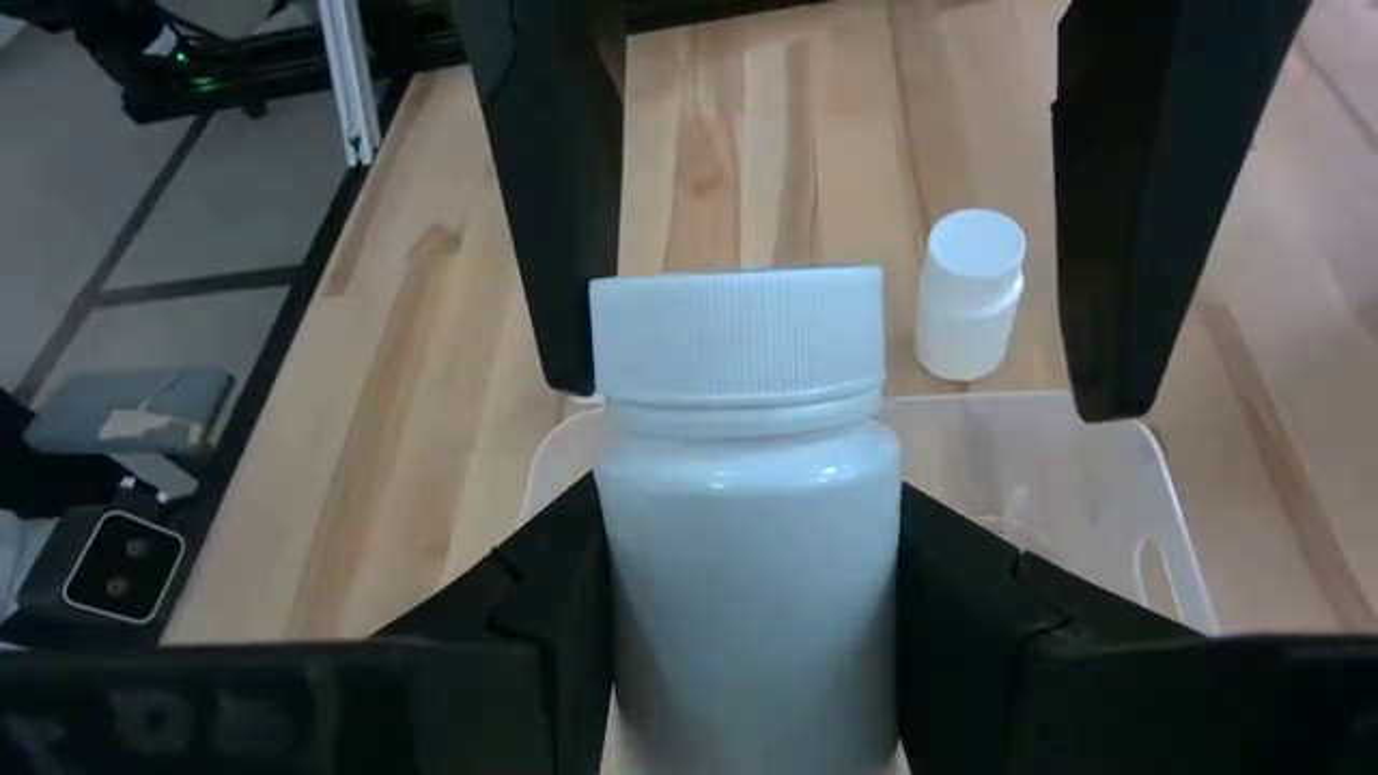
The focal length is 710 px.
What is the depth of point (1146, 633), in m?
0.060
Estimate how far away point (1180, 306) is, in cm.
7.6
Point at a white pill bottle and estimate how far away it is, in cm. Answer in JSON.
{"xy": [748, 470], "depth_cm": 7.3}
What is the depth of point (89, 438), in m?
0.736
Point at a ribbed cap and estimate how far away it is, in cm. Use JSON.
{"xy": [739, 336], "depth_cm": 7.1}
